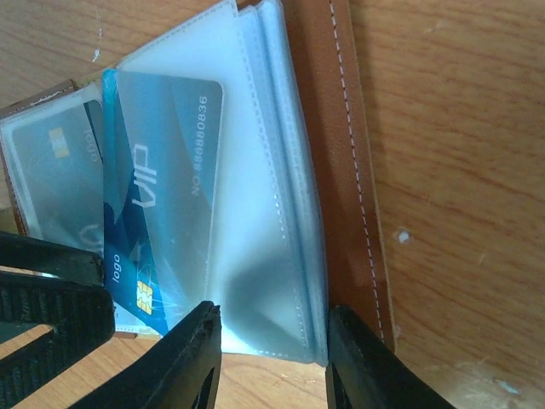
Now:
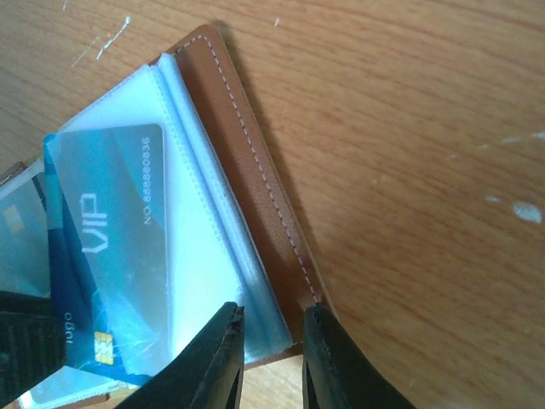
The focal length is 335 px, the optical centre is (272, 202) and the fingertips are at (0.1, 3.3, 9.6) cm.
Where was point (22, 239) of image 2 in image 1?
[66, 166]
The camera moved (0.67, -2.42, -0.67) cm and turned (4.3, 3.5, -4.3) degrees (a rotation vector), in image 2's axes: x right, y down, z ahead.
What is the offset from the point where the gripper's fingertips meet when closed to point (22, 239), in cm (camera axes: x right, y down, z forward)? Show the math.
Match in image 1: (66, 166)
Lens distortion: small
With the camera's turn undone = (66, 166) rotated by (-4.3, -3.5, 4.3) degrees = (41, 174)
Disparity in y = 174 - 239 = -65 px
Pixels from centre = 174 - 202 = -28 px
Depth = (focal length * move down - pixels from centre * move ahead) / disparity = (335 * (-2.42) - (-28) * (-0.67)) / (-65) = (-810.7 - 18.76) / (-65) = -829.46 / (-65) = 12.8 cm
Right of the camera = (x - centre x) * depth / focal length = (22 - 272) * 12.8 / 335 = -9.6 cm
Down from the camera = (y - centre y) * depth / focal length = (239 - 202) * 12.8 / 335 = 1.4 cm
From the fingertips = (right, down, depth) - fingertips = (-9.6, 1.4, 12.8) - (0.1, 3.3, 9.6) = (-9.7, -1.9, 3.2) cm
Between the fingers? no
